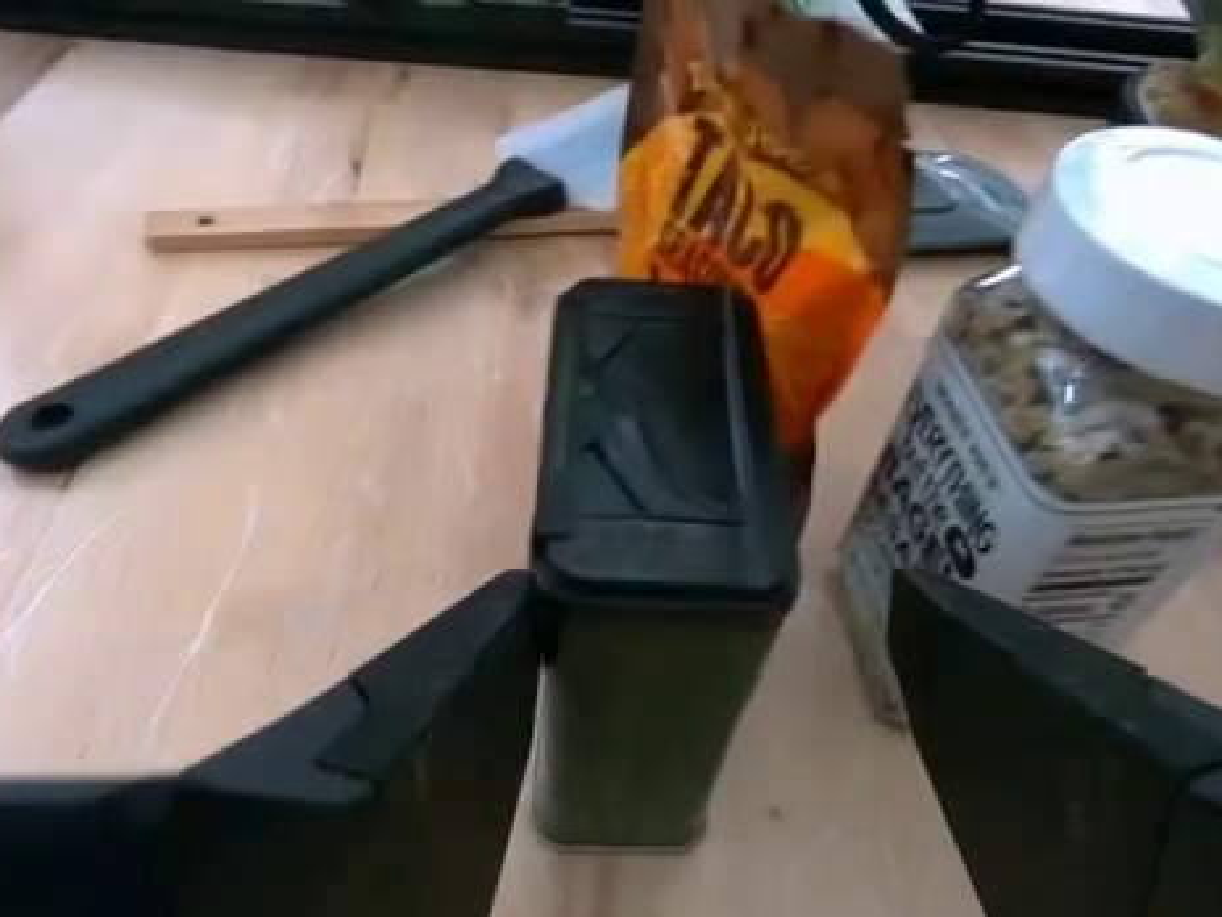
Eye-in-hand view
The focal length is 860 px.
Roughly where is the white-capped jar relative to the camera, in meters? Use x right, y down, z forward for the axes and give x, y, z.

(0.062, -0.010, 0.111)

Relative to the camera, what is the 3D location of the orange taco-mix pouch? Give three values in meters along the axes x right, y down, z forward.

(0.021, -0.046, 0.144)

